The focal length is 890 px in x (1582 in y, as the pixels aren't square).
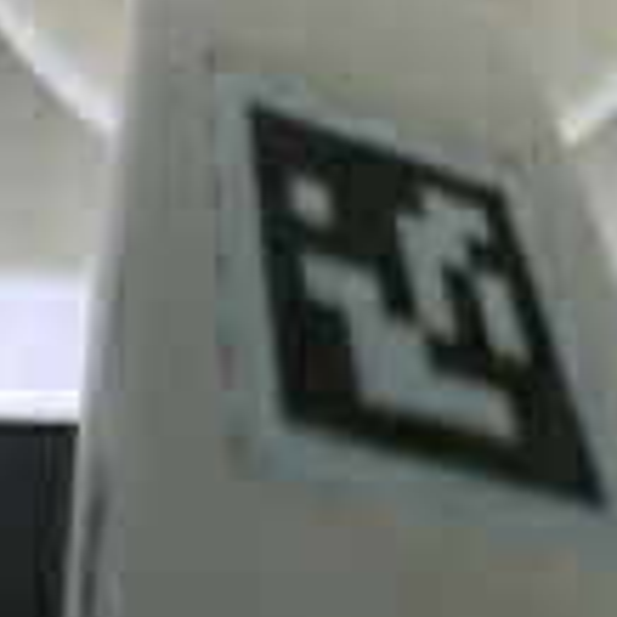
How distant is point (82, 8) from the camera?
0.105 m

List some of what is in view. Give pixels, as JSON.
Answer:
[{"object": "leg", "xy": [399, 336]}]

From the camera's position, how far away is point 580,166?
0.134 m

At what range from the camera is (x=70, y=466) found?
0.649 ft

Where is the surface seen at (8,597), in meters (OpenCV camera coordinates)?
(-0.074, 0.040, 0.222)

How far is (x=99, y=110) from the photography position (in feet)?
0.342

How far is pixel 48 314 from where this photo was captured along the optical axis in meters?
0.121

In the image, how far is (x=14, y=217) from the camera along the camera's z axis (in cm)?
12.0

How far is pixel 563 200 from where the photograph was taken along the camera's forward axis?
0.225ft

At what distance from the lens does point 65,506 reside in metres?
0.205
